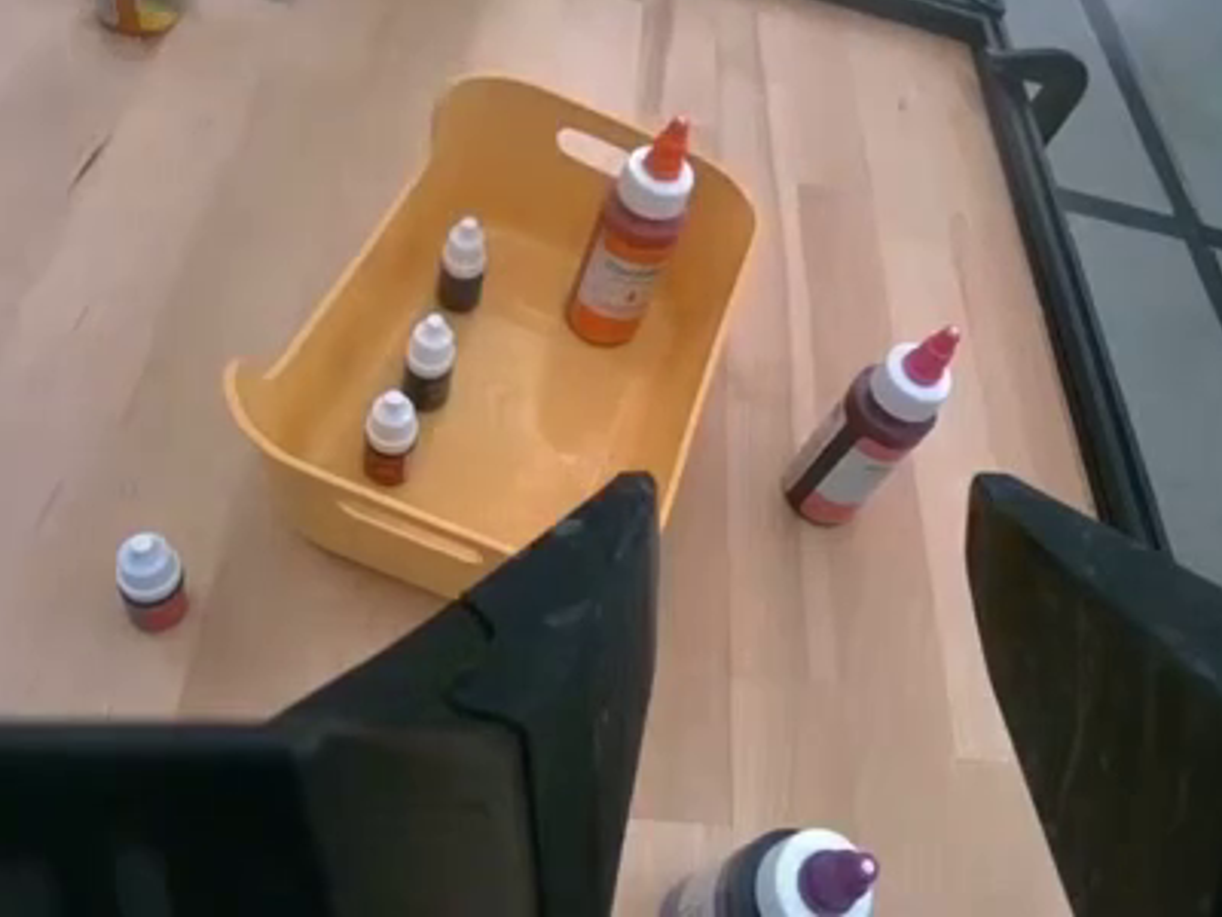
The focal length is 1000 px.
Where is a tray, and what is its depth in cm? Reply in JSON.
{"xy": [307, 478], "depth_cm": 30.1}
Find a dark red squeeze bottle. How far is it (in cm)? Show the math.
Location: (863, 429)
Edge pixels: (846, 394), (910, 451)
Span in pixels = sqrt((910 - 846)**2 + (451 - 394)**2) = 86 px
Actual span ~ 3.3 cm
Distance from the camera = focal length * actual span / span in pixels = 1000 * 3.3 / 86 = 38.4 cm
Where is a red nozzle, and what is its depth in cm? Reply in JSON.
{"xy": [667, 151], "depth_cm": 37.9}
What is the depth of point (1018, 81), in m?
0.677
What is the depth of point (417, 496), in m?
0.377
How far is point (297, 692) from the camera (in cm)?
32.8
